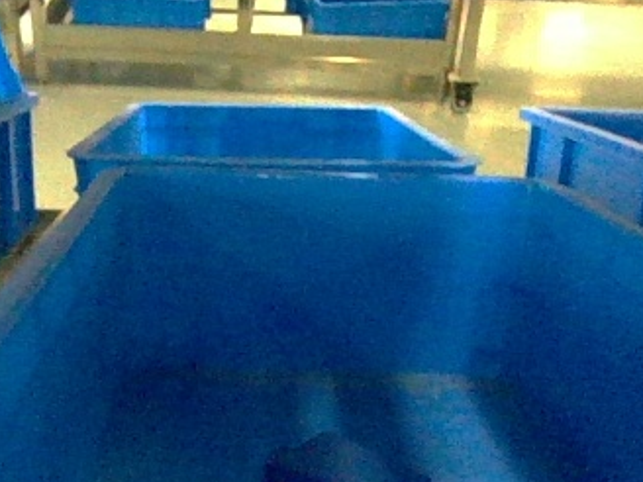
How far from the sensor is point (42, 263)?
34.5 centimetres

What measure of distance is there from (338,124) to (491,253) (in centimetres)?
46.0

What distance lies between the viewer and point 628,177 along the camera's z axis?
30.50 inches

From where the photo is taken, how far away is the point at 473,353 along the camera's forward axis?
0.616 meters

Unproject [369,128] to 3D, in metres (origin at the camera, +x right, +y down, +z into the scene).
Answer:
(0.057, -0.137, 1.014)

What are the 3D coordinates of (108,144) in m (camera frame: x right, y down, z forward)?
(-0.198, -0.090, 0.738)

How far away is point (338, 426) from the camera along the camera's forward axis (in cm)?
54.5

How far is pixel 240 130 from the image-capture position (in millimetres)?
1015

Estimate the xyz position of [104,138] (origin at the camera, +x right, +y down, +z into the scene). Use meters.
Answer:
(-0.200, -0.095, 0.729)

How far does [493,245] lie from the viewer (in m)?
0.594

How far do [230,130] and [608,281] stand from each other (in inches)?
24.82

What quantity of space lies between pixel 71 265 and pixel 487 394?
34.5cm

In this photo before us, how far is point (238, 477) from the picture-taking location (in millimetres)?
483

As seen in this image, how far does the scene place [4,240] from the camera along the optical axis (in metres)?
0.872

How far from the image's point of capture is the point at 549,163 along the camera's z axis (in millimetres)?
964
